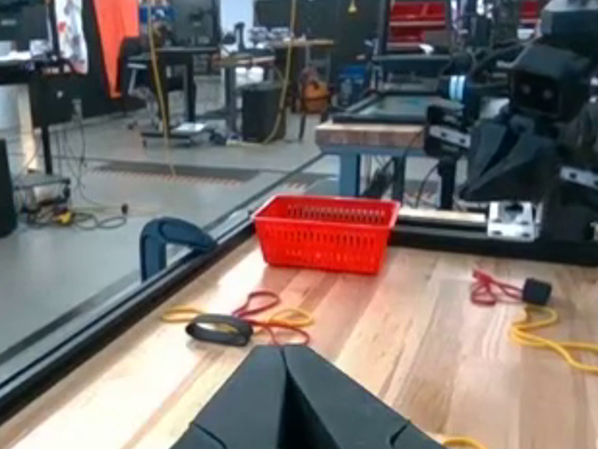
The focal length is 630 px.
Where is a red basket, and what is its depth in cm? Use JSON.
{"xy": [326, 233], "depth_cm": 65.9}
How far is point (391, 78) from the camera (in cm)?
266.1
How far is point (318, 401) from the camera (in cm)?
8.2
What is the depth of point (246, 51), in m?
5.178
